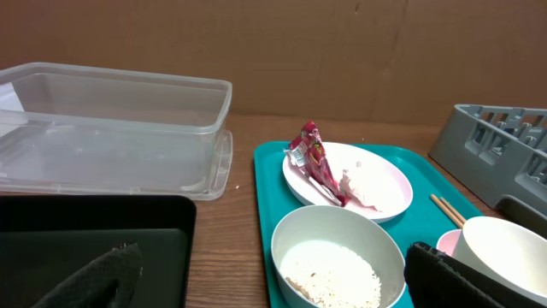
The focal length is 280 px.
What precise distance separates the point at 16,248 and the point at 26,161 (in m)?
0.119

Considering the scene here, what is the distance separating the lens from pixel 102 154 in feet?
1.064

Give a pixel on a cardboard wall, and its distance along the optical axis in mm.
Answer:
(282, 43), 544 mm

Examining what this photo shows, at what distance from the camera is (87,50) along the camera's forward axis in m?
0.515

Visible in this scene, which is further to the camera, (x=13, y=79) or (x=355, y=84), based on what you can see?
(x=355, y=84)

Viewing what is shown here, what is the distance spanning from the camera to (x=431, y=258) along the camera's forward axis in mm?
81

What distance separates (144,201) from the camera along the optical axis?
11.36 inches

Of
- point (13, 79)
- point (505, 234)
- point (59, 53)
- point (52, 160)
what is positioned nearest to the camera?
point (505, 234)

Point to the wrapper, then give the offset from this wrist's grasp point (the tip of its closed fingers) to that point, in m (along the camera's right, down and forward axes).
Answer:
(314, 158), offset (0.058, -0.028, 0.299)

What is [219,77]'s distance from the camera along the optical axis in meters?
0.567

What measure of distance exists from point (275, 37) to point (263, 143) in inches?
8.68

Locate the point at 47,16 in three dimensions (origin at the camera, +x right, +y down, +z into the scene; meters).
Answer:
(-0.397, -0.241, 0.480)

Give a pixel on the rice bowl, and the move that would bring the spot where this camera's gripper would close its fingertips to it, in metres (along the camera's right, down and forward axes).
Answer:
[336, 257], offset (0.065, 0.071, 0.190)

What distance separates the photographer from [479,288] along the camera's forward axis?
64 millimetres

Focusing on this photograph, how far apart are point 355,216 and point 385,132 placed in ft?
1.255

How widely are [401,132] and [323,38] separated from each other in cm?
27.6

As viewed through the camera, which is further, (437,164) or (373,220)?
(437,164)

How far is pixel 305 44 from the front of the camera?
21.58 inches

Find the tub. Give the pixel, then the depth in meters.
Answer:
(111, 128), 0.294 meters

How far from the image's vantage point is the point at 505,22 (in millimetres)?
568

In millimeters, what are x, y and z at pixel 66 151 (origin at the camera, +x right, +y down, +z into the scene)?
(-243, -4, 320)
